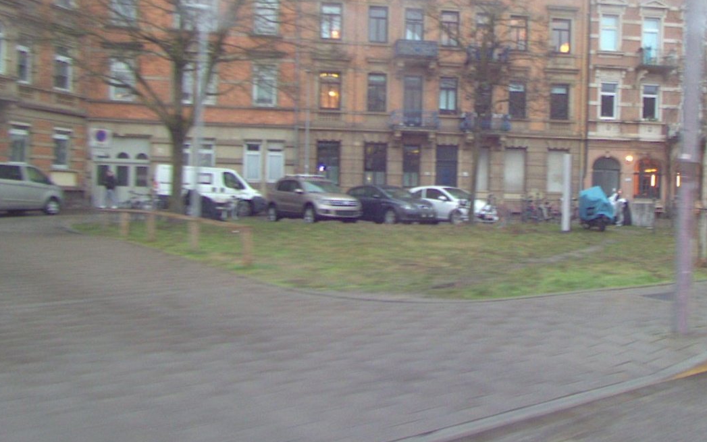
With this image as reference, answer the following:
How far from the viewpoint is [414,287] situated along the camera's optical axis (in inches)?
378

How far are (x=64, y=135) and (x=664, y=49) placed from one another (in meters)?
31.8

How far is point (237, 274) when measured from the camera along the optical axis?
10065mm

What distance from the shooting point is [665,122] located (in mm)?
36973

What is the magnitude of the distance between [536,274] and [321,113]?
82.6 feet

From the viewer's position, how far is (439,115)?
3572cm

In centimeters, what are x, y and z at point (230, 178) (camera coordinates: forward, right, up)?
(3092, -554, 188)

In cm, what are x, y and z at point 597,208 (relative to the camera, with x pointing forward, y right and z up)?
(2095, 781, 37)

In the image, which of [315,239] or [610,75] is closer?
[315,239]

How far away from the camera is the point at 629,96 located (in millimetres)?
36727

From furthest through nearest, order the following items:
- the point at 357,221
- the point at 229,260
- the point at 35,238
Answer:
the point at 357,221
the point at 35,238
the point at 229,260

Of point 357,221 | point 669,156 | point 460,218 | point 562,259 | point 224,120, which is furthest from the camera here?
point 669,156

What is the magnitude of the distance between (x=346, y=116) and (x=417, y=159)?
6037mm

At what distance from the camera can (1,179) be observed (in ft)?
82.5

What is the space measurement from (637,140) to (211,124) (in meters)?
23.5

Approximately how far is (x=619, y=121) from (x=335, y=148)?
16188 millimetres

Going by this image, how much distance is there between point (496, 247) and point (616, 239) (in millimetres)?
5283

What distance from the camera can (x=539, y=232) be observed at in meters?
19.7

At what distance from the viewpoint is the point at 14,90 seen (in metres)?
28.7

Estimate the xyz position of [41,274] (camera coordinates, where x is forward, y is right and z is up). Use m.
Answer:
(9.92, -4.43, -0.73)

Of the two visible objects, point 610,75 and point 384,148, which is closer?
point 610,75

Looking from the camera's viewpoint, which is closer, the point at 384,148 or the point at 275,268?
the point at 275,268

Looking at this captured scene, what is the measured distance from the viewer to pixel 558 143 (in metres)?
36.5
